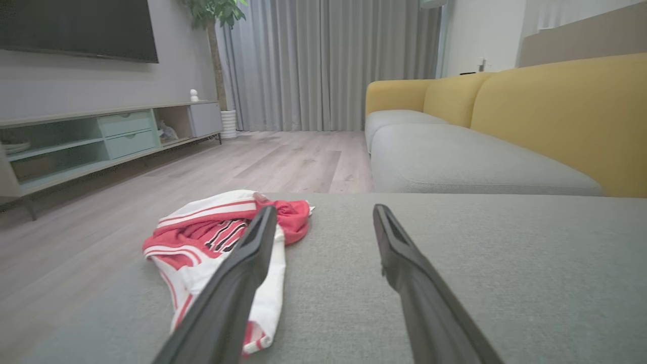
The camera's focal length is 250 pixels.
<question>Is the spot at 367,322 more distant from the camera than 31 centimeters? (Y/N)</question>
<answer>N.</answer>
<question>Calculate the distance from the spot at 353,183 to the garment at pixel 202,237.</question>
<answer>Around 135 centimeters.</answer>
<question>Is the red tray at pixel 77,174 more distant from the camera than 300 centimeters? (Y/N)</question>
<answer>Not in the image.</answer>
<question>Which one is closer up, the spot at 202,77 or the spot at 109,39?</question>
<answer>The spot at 109,39.</answer>
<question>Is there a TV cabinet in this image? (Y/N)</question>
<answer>Y.</answer>
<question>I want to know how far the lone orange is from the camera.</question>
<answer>Lone orange not found.</answer>
